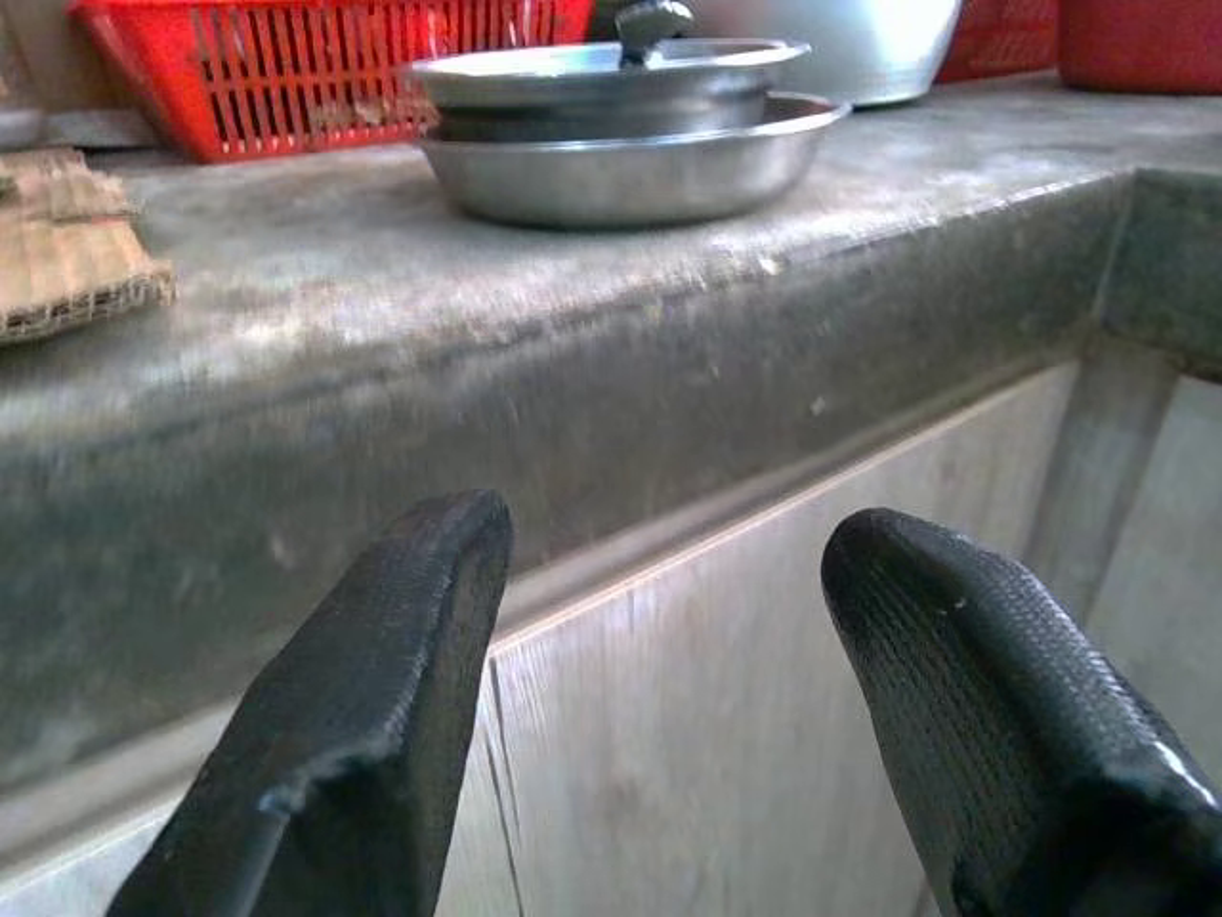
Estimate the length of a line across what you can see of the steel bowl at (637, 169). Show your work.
True span ≈ 13.1 cm
Edge pixels: (445, 193), (813, 148)
Span in the image = √((813 − 445)² + (193 − 148)²) = 371 px
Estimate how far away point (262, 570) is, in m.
0.176
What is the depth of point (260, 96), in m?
0.429
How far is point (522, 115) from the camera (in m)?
0.248
